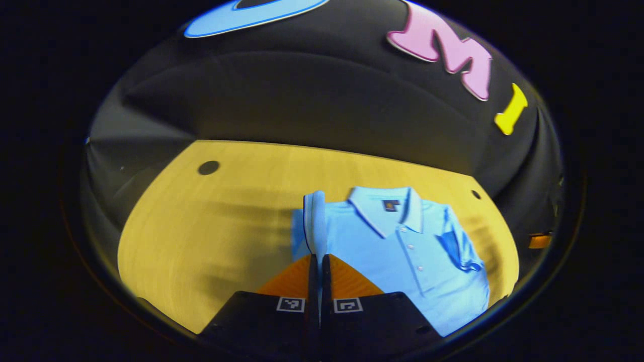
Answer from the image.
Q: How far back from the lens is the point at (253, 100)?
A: roughly 24.8cm
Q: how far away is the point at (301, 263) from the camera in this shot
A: roughly 11.7cm
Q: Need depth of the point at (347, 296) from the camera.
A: roughly 7.1cm
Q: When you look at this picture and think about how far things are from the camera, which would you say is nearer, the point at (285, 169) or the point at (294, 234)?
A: the point at (294, 234)
